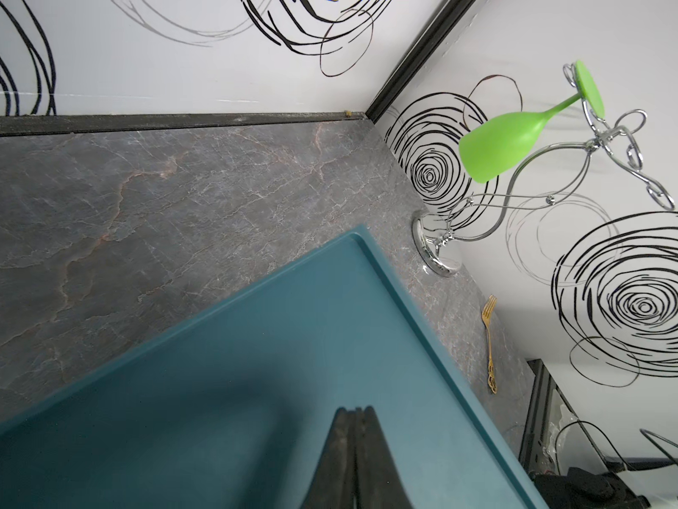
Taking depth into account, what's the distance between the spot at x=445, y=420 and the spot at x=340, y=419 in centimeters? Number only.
7.5
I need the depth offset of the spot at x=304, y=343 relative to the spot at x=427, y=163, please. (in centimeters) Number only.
-60.6
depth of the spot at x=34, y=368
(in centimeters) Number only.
22.8
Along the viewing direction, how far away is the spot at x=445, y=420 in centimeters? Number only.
13.2
